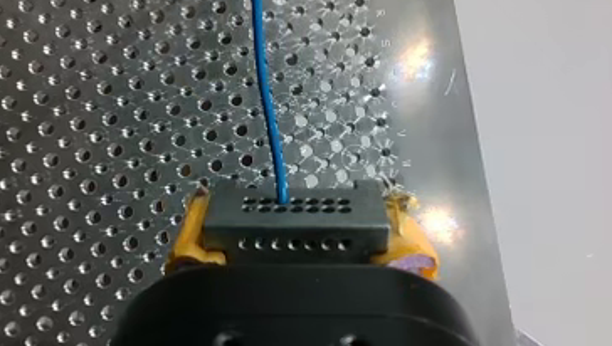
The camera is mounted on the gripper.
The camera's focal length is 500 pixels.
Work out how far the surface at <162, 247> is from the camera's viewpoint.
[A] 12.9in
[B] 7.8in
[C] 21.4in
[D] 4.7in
[A] 12.9in
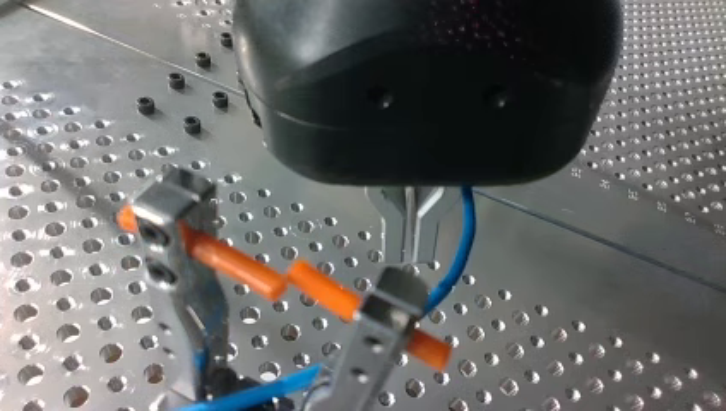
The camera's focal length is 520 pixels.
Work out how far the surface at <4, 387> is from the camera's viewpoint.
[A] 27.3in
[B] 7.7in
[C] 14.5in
[B] 7.7in
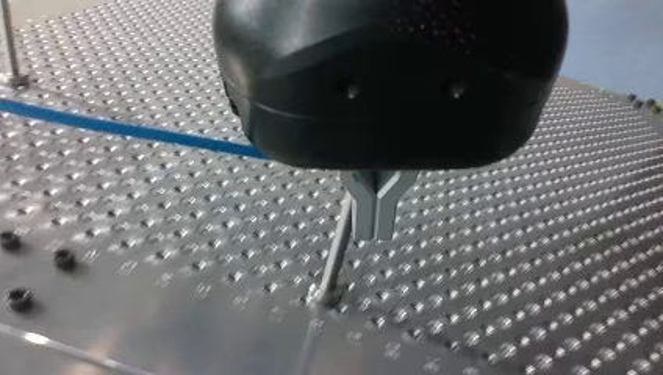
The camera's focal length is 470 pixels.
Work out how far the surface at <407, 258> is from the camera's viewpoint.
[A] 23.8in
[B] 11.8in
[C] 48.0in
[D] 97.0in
[B] 11.8in
